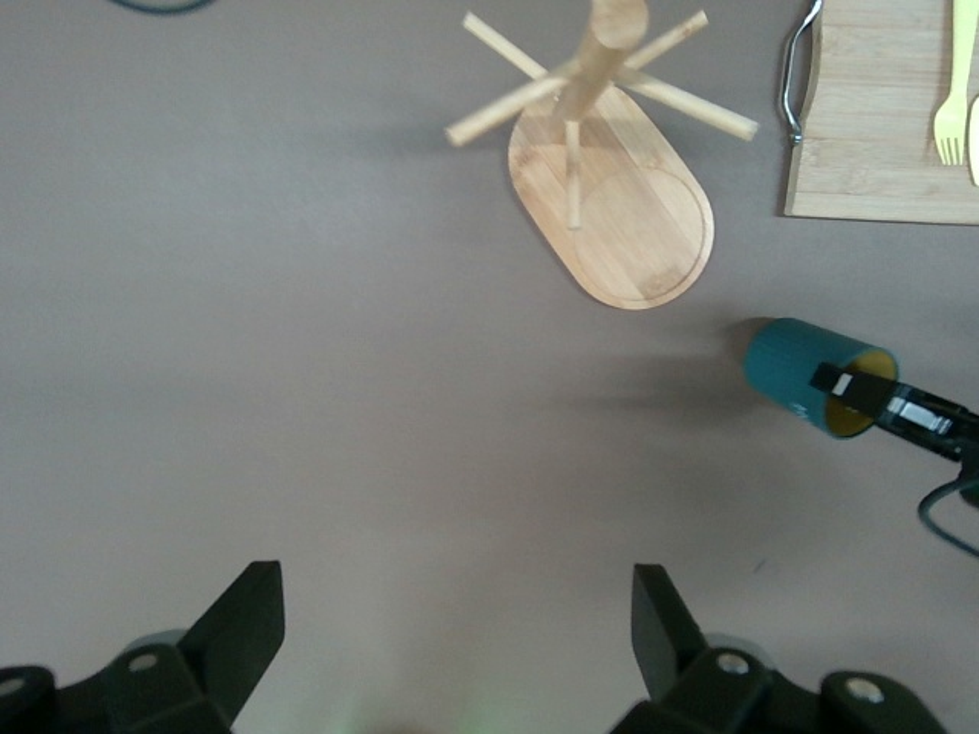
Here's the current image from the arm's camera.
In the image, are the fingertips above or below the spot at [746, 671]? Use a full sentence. In the image, the fingertips are above the spot at [746, 671].
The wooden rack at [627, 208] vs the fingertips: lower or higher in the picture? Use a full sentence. In the picture, the wooden rack at [627, 208] appears higher than the fingertips.
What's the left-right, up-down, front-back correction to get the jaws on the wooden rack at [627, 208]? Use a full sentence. Measured from the fingertips in the gripper frame, the wooden rack at [627, 208] lies 5.2 inches to the right, 7.0 inches up and 15.4 inches forward.
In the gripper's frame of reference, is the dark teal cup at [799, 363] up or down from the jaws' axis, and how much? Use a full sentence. Aligning the fingers with the dark teal cup at [799, 363], as seen in the wrist camera, takes a vertical move of 1.7 inches up.
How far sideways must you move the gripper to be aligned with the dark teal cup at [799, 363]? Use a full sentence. The left/right displacement of the dark teal cup at [799, 363] relative to the tool tip is 10.3 inches to the right.
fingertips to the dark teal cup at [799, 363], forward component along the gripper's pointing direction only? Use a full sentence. The approach depth from the fingertips to the dark teal cup at [799, 363] is about 12.9 inches.
